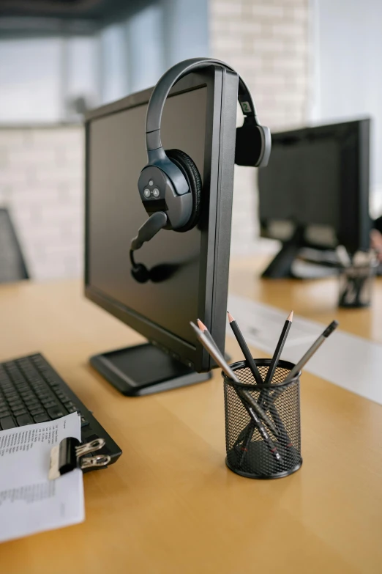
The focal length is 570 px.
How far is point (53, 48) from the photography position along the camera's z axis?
9.30 ft

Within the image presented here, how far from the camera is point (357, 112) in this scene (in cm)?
366

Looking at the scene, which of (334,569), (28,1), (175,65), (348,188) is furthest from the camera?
(28,1)

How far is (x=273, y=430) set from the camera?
638 mm

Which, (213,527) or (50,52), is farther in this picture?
(50,52)

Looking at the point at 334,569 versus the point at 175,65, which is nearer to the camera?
the point at 334,569

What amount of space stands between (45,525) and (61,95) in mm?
2682

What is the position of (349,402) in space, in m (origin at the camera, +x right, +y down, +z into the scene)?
(0.23, 0.17, 0.84)

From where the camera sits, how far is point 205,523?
57 centimetres

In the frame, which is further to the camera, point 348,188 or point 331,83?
point 331,83

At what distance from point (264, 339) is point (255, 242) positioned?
8.10 ft

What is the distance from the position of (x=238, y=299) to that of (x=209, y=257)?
84 cm

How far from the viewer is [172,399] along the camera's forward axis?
88cm

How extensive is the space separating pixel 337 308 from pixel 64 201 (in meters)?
1.98

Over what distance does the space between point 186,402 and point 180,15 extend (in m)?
2.72

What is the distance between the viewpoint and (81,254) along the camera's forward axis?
10.3 feet

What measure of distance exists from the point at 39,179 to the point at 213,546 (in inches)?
105

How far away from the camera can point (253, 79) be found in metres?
3.41

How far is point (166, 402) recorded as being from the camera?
34.2 inches

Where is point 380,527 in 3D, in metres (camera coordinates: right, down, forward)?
(0.18, 0.23, 0.55)

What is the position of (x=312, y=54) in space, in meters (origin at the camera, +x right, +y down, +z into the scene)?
(0.76, -1.45, 3.56)

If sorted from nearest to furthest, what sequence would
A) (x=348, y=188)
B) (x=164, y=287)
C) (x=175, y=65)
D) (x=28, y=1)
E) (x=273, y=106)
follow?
(x=175, y=65), (x=164, y=287), (x=348, y=188), (x=28, y=1), (x=273, y=106)

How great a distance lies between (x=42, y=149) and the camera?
293cm
